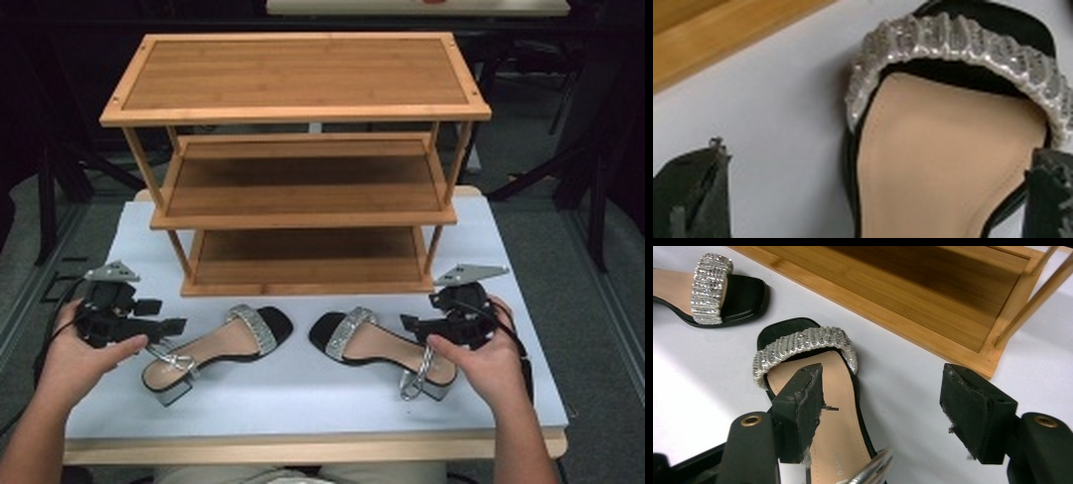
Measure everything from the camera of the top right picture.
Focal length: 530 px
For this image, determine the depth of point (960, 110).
23.3 centimetres.

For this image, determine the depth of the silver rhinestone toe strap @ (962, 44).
20.8 centimetres.

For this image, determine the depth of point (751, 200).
21.0 centimetres.

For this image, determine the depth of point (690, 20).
23.6 centimetres.

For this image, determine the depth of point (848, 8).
26.9 centimetres.

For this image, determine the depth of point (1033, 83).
21.4 centimetres.

